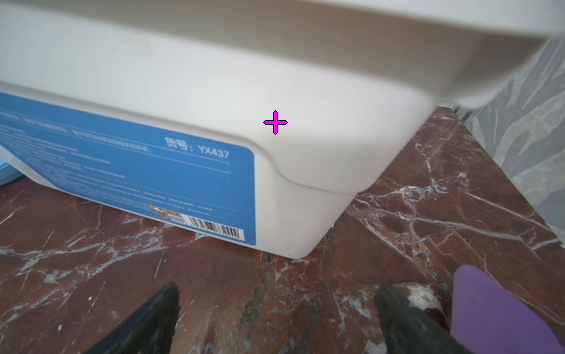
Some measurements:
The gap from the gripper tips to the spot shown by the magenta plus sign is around 7 cm.
